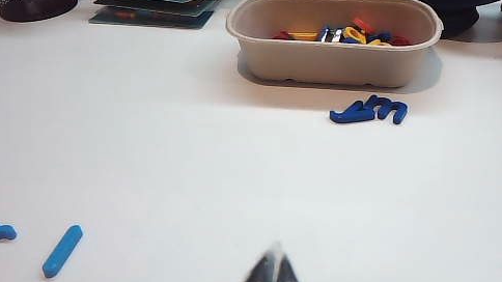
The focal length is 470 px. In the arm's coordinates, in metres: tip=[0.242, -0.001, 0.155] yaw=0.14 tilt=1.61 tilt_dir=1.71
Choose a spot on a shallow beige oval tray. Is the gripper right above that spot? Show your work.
Shallow beige oval tray: pixel (333, 61)
Where the gripper would land: below the picture
Error right in the picture: about 0.016 m
Error up in the picture: about 0.291 m
Picture right, in the arm's axes = (cos(yaw), sin(yaw)) = (cos(0.14), sin(0.14)) = (0.990, 0.140)
Picture up, in the arm's axes = (-sin(yaw), cos(yaw)) = (-0.140, 0.990)
Move = error right * picture right + error up * picture up = 0.016 * (0.990, 0.140) + 0.291 * (-0.140, 0.990) = (-0.025, 0.290) m
Goal = tip + move = (0.242, -0.001) + (-0.025, 0.290) = (0.217, 0.289) m
Length of the move = sqrt((-0.025)^2 + 0.290^2) = 0.291 m
Lined up (within 0.02 m)? 0.291 >= 0.02, so no
